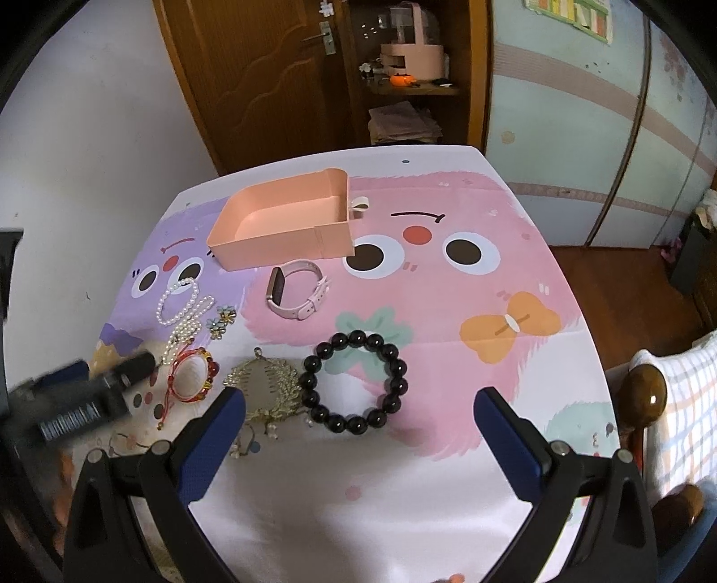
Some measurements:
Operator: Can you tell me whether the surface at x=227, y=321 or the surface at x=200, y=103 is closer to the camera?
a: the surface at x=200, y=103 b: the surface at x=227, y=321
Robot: b: the surface at x=227, y=321
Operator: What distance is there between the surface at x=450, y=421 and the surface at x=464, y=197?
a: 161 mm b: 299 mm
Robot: b: 299 mm
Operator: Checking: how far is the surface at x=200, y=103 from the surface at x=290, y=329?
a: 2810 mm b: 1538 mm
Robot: b: 1538 mm
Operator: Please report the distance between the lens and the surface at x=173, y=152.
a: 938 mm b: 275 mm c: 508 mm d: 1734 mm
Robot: a: 938 mm
